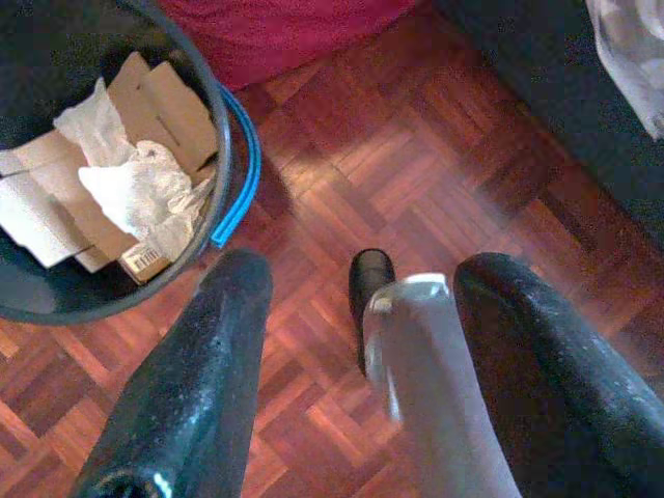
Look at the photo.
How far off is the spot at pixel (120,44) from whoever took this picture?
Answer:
Around 16.7 in.
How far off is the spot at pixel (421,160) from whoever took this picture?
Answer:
Around 24.9 in.
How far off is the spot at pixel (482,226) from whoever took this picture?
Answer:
Around 24.9 in.
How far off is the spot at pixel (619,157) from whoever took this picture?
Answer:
Around 20.8 in.
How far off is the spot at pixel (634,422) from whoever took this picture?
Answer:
Around 2.1 in.
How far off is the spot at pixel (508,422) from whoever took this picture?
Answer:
Around 3.0 in.
